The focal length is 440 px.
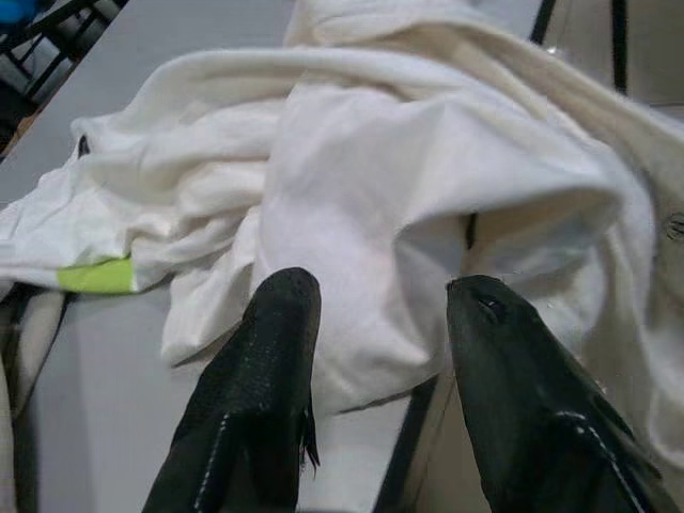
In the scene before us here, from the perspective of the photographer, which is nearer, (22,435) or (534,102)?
(534,102)

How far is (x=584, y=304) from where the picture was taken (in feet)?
0.381

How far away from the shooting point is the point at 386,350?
5.35 inches

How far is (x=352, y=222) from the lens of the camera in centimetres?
13.8

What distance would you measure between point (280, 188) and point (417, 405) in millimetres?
90

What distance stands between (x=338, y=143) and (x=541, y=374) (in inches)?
4.07

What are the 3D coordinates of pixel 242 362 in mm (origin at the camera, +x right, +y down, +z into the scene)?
(-16, 16, 65)

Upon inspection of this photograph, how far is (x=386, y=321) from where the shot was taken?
133 mm

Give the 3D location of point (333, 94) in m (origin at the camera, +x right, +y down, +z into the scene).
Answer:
(-0.004, -0.060, 0.158)

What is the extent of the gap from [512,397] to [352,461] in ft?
0.336

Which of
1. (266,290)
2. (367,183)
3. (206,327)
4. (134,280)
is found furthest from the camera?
(134,280)

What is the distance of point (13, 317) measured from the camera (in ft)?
0.953

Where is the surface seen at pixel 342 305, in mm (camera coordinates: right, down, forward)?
(-1, 15, 139)

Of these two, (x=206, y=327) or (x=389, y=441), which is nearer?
(x=389, y=441)

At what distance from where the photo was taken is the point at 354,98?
5.92 inches

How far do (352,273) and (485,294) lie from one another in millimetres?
60

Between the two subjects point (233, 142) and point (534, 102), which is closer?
point (534, 102)

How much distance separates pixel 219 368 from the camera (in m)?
0.066

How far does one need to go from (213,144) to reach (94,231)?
0.481ft

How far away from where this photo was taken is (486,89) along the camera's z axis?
0.133 m

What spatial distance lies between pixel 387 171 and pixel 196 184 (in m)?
0.122

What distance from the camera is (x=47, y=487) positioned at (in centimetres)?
22.2

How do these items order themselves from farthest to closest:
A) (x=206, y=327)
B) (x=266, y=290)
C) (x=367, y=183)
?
(x=206, y=327) → (x=367, y=183) → (x=266, y=290)
